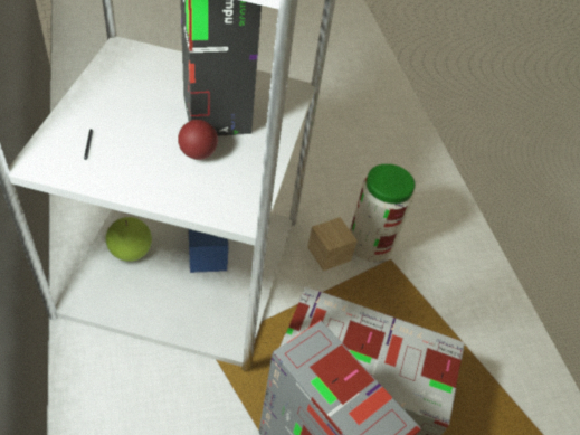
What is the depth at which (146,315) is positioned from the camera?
836 millimetres

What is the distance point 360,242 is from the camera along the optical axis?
3.047ft

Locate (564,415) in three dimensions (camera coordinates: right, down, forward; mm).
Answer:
(370, 266, 819)

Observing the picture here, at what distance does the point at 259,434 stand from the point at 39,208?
0.630 metres

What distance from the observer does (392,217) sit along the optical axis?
87.2cm

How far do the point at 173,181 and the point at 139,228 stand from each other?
238mm

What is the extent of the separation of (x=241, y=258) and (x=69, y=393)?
0.979ft

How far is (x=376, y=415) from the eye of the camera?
1.868 ft

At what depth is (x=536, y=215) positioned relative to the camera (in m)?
2.017

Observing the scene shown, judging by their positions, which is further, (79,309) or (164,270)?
(164,270)

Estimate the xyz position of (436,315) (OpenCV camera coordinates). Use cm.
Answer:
(21.5, 14.5, 90.1)

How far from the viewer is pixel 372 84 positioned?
49.55 inches

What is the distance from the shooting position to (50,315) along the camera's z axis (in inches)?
32.35

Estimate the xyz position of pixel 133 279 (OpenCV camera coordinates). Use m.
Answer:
(-0.222, 0.087, 0.873)

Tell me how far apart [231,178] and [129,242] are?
0.852 ft

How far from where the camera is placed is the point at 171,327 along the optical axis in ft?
2.719

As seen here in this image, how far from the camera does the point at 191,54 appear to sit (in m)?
0.613

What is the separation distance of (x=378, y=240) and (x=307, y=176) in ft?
0.696

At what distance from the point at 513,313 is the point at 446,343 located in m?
0.198
